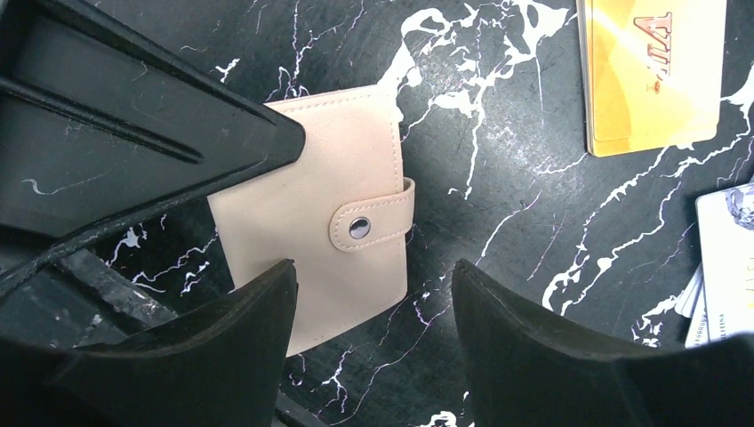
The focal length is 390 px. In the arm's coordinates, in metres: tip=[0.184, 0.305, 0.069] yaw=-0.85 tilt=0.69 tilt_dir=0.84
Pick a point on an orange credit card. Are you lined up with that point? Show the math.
Orange credit card: pixel (653, 44)
Where the gripper would land if lowered straight down: (377, 252)
Error right in the image ≈ 0.120 m
Error up in the image ≈ 0.090 m
Image right, in the arm's axes = (cos(yaw), sin(yaw)) = (cos(-0.85), sin(-0.85)) = (0.660, -0.751)
Image up, in the arm's axes = (-sin(yaw), cos(yaw)) = (0.751, 0.660)
Move = error right · image right + error up · image up = 0.120 · (0.660, -0.751) + 0.090 · (0.751, 0.660) = (0.147, -0.031) m
New position = tip + move = (0.184, 0.305) + (0.147, -0.031) = (0.331, 0.274) m
Distance to move = √(0.147² + (-0.031)²) = 0.150 m
Lined up (within 0.02 m)? 0.150 ≥ 0.02, so no
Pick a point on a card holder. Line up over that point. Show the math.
Card holder: pixel (320, 213)
Where the gripper would land if lowered straight down: (377, 252)
Error right in the image ≈ -0.020 m
Error up in the image ≈ 0.019 m
Image right, in the arm's axes = (cos(yaw), sin(yaw)) = (cos(-0.85), sin(-0.85)) = (0.660, -0.751)
Image up, in the arm's axes = (-sin(yaw), cos(yaw)) = (0.751, 0.660)
Move = error right · image right + error up · image up = -0.020 · (0.660, -0.751) + 0.019 · (0.751, 0.660) = (0.001, 0.028) m
New position = tip + move = (0.184, 0.305) + (0.001, 0.028) = (0.185, 0.333) m
Distance to move = √(0.001² + 0.028²) = 0.028 m
Lined up already (within 0.02 m)? 0.028 ≥ 0.02, so no
